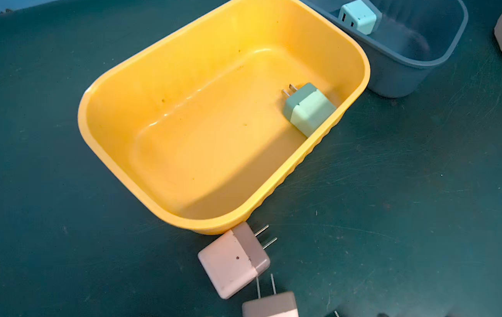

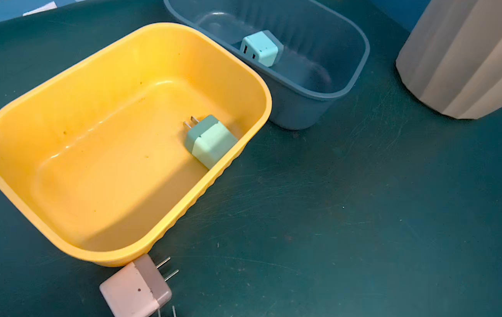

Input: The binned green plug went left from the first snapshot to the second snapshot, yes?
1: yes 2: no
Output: 1: yes
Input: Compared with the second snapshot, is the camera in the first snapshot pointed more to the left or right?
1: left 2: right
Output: 1: left
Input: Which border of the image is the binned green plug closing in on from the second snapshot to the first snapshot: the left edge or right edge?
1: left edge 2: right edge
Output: 2: right edge
